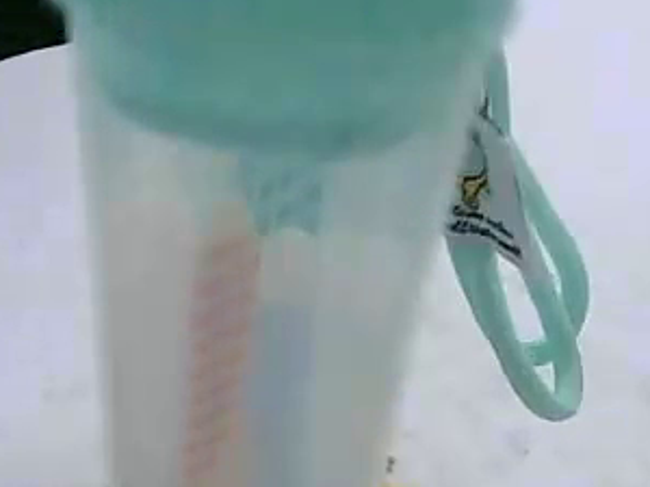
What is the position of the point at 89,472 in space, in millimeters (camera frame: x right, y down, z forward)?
(-68, 67, 277)

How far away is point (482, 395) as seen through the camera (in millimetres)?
308

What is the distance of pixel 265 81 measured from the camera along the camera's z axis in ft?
0.28

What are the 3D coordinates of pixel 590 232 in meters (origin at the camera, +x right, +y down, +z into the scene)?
(0.094, -0.003, 0.372)

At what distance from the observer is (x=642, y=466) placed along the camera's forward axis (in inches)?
11.37

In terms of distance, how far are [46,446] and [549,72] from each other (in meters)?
0.28

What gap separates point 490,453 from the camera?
290 millimetres

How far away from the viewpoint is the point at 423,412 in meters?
0.30

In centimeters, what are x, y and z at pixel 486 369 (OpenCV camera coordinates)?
(5.0, 4.0, 31.7)

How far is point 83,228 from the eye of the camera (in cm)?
36.5

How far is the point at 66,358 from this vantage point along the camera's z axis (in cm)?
31.2

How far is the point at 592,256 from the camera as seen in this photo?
0.36 m

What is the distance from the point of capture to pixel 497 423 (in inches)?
11.78
